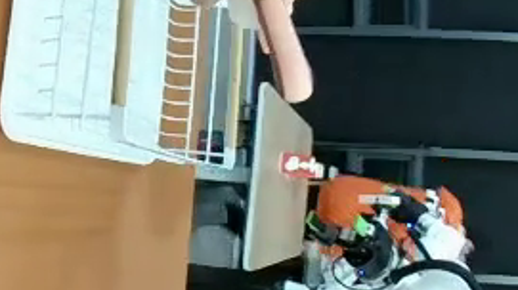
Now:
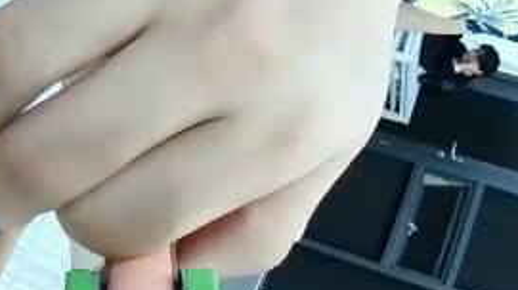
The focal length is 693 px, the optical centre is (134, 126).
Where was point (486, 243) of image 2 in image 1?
out of view
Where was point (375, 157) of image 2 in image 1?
out of view
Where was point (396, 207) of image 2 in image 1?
out of view
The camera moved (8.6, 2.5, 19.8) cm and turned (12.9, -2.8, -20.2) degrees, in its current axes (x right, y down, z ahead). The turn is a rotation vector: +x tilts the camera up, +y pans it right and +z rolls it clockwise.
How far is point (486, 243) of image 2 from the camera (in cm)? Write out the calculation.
Match in image 1: out of view, so can't triangulate
Depth by eye: about 463.1 cm
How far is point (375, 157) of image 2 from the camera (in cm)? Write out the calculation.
Match in image 1: out of view, so can't triangulate
Depth by eye: about 531.0 cm
